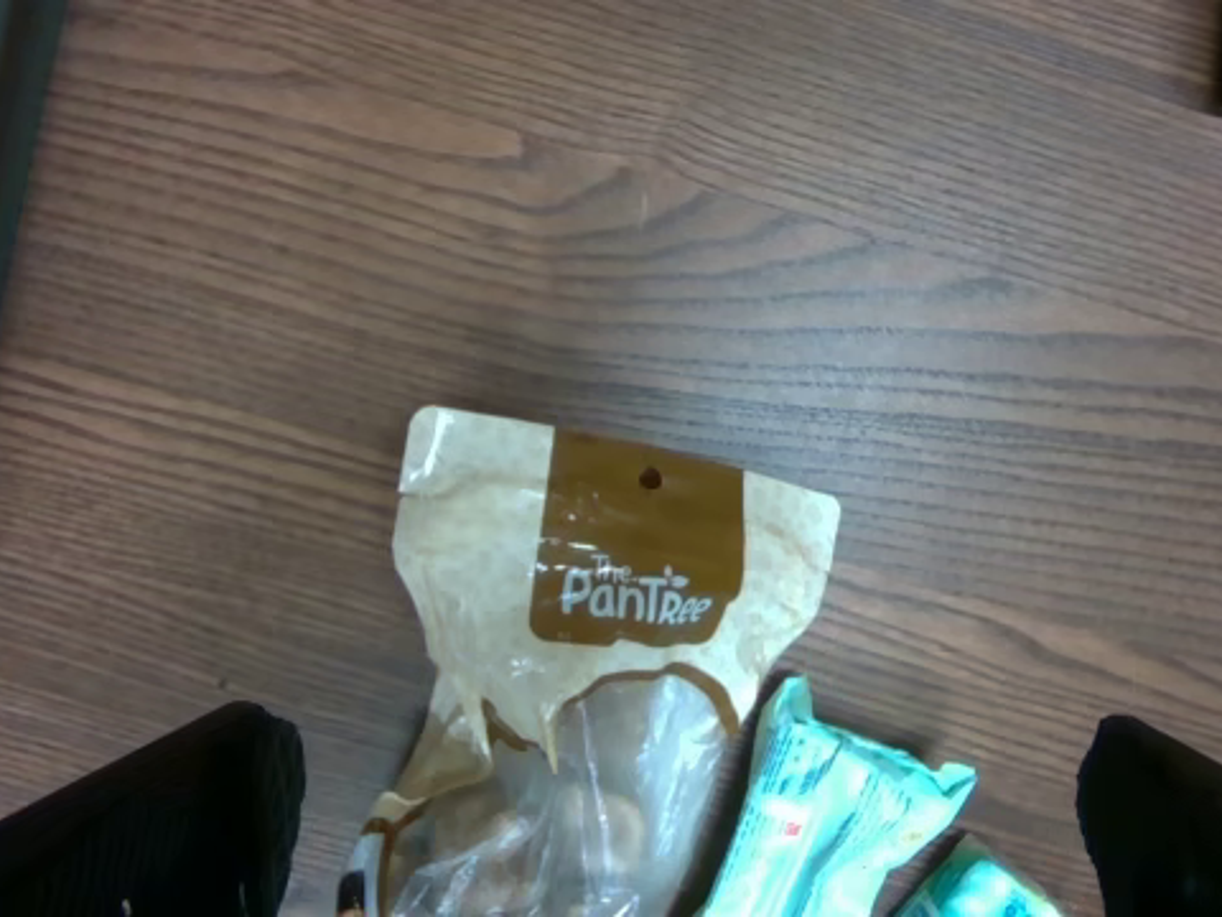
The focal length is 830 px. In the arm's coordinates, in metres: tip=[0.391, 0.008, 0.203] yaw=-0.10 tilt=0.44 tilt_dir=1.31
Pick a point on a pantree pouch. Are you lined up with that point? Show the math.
Pantree pouch: pixel (614, 564)
Spot straight below the gripper: (640, 561)
Offset right in the picture ≈ -0.008 m
Offset up in the picture ≈ -0.001 m
Picture right, in the arm's axes = (cos(yaw), sin(yaw)) = (cos(-0.10), sin(-0.10)) = (0.995, -0.100)
Picture up, in the arm's axes = (-sin(yaw), cos(yaw)) = (0.100, 0.995)
Move = offset right · picture right + offset up · picture up = -0.008 · (0.995, -0.100) + (-0.001) · (0.100, 0.995) = (-0.008, 0.000) m
Target = tip + move = (0.391, 0.008) + (-0.008, 0.000) = (0.383, 0.008) m
Distance to move = √((-0.008)² + 0.000²) = 0.008 m
Lined up (within 0.02 m)? 0.008 < 0.02, so yes
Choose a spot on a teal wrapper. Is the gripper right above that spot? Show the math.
Teal wrapper: pixel (846, 806)
Spot straight below the gripper: (640, 561)
Offset right in the picture ≈ 0.071 m
Offset up in the picture ≈ -0.084 m
Picture right, in the arm's axes = (cos(yaw), sin(yaw)) = (cos(-0.10), sin(-0.10)) = (0.995, -0.100)
Picture up, in the arm's axes = (-sin(yaw), cos(yaw)) = (0.100, 0.995)
Move = offset right · picture right + offset up · picture up = 0.071 · (0.995, -0.100) + (-0.084) · (0.100, 0.995) = (0.062, -0.091) m
Target = tip + move = (0.391, 0.008) + (0.062, -0.091) = (0.453, -0.083) m
Distance to move = √(0.062² + (-0.091)²) = 0.110 m
Lined up (within 0.02 m)? 0.110 ≥ 0.02, so no
